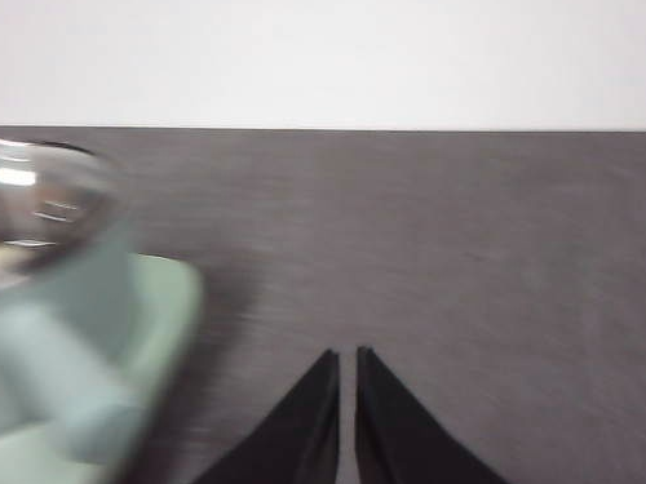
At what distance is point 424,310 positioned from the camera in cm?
44.3

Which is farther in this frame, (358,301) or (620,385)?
(358,301)

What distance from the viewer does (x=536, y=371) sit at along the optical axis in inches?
15.20

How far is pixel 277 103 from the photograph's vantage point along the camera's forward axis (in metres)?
0.753

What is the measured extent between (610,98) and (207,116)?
50.8cm

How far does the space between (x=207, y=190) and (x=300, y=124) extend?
0.197 meters

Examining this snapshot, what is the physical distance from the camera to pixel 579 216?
54.8 centimetres

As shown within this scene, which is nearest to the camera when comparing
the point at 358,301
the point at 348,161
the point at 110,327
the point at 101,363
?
the point at 101,363

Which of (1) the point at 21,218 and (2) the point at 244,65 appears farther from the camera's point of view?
(2) the point at 244,65

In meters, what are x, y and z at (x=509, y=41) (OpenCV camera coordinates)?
(0.220, -0.237, 0.678)

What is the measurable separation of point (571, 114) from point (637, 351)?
40.2 cm

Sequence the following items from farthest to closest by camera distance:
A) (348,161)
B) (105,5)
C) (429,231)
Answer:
(105,5)
(348,161)
(429,231)

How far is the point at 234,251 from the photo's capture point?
0.522 metres

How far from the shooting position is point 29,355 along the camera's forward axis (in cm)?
24.6

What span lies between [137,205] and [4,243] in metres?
0.283

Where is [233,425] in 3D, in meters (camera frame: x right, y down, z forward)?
(-0.054, 0.111, 0.359)

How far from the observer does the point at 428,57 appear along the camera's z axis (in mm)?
699

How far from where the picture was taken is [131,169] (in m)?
0.672

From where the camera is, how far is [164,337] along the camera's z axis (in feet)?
1.148

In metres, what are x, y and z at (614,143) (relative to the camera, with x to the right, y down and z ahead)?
(0.349, -0.118, 0.687)

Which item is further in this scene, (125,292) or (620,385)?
(620,385)

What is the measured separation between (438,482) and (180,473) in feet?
0.957

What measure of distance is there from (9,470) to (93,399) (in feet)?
0.307
